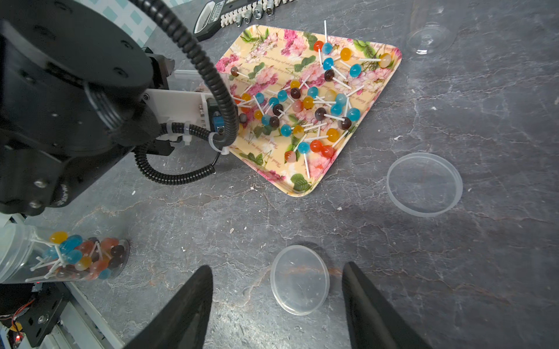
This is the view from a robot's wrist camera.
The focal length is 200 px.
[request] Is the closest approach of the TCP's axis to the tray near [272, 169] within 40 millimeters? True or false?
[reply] true
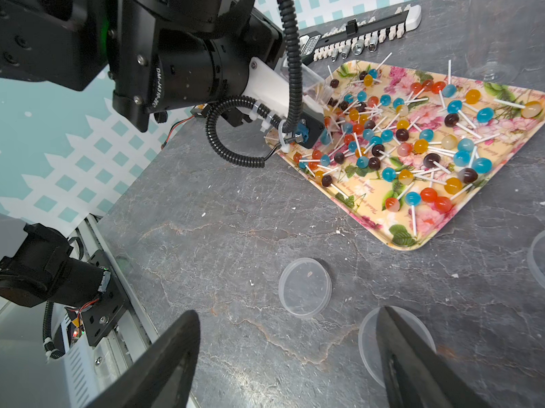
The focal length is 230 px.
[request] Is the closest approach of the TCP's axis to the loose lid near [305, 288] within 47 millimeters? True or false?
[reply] false
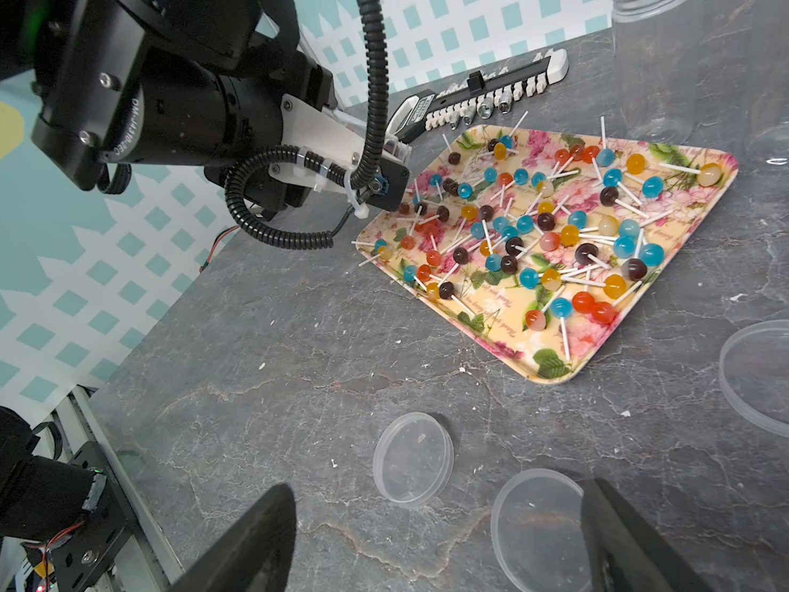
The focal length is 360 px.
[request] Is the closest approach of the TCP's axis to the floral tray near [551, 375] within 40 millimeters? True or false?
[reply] false
